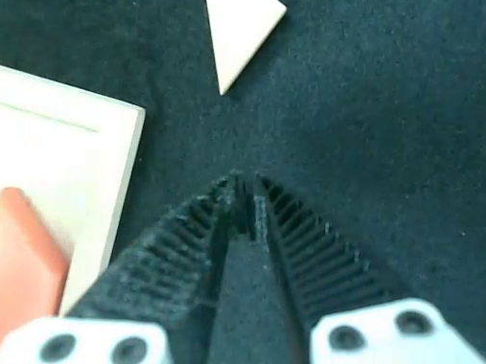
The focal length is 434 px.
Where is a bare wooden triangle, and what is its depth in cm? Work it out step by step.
Position in the image: (237, 10)
Endpoints: (207, 16), (284, 4)
Span in pixels = √((284 - 207)² + (16 - 4)²) = 78 px
Real span ≈ 2.4 cm
Distance from the camera = focal length × real span / span in pixels = 434 × 2.4 / 78 = 13.4 cm
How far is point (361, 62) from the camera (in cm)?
14.5
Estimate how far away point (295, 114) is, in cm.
14.8
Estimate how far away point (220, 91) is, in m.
0.15
